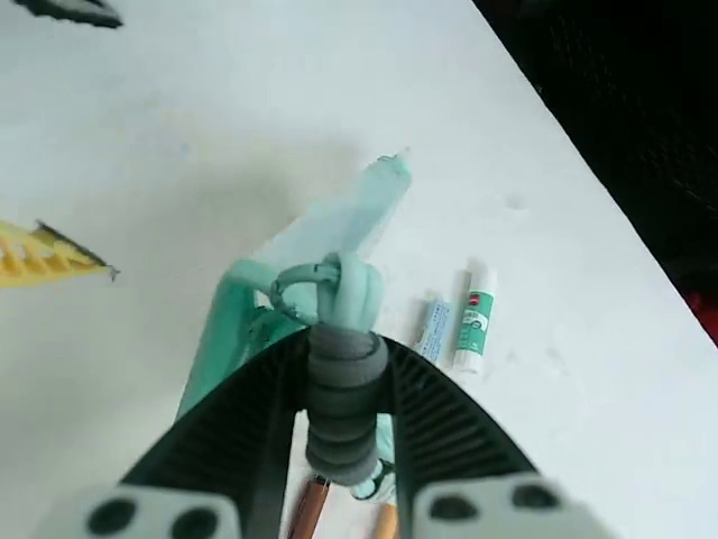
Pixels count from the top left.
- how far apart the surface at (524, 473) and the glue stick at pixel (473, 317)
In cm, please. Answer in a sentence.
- The Euclidean distance from the surface at (524, 473) to the glue stick at pixel (473, 317) measures 32.3 cm.
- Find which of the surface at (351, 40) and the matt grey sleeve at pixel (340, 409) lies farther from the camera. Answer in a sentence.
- Seen from the camera, of the surface at (351, 40) and the matt grey sleeve at pixel (340, 409) the further one is the surface at (351, 40).
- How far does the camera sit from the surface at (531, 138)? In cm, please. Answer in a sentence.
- The distance from the camera to the surface at (531, 138) comes out to 48.3 cm.
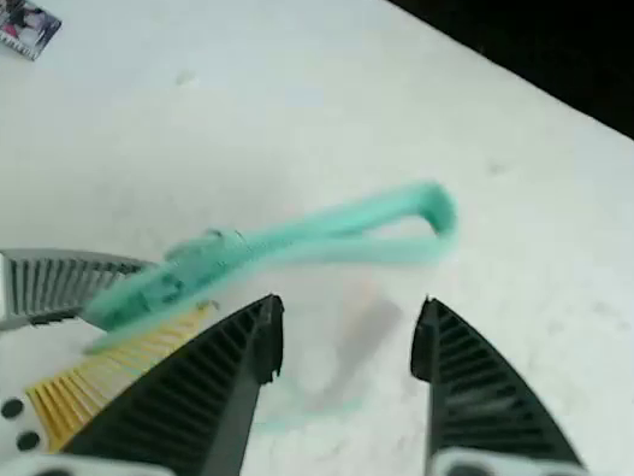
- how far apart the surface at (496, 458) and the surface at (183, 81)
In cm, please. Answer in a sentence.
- The Euclidean distance from the surface at (496, 458) to the surface at (183, 81) measures 45.9 cm.
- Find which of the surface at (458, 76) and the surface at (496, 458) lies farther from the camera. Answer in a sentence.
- Seen from the camera, of the surface at (458, 76) and the surface at (496, 458) the further one is the surface at (458, 76).
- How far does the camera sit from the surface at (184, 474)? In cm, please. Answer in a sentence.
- The distance from the camera to the surface at (184, 474) comes out to 8.1 cm.
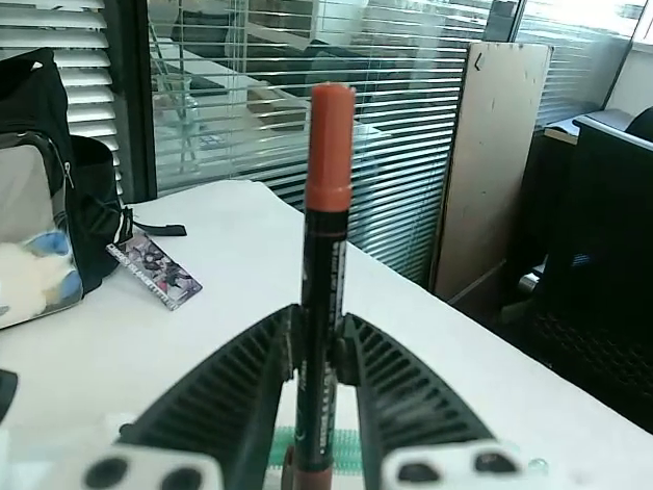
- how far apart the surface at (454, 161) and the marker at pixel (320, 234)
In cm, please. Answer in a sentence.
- The Euclidean distance from the surface at (454, 161) to the marker at pixel (320, 234) measures 113.6 cm.
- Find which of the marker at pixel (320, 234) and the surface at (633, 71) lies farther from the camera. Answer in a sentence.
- Seen from the camera, of the marker at pixel (320, 234) and the surface at (633, 71) the further one is the surface at (633, 71).
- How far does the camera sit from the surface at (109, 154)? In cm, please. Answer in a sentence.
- The distance from the camera to the surface at (109, 154) comes out to 51.3 cm.
